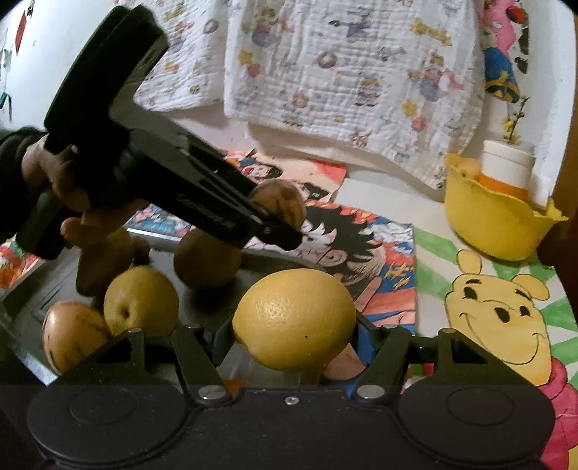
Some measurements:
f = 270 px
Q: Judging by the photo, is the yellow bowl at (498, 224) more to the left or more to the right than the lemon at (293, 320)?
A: right
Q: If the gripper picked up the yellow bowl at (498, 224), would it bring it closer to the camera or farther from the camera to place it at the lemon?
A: closer
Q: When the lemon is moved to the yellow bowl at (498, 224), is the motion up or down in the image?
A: up
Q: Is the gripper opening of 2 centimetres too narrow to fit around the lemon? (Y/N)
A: Y
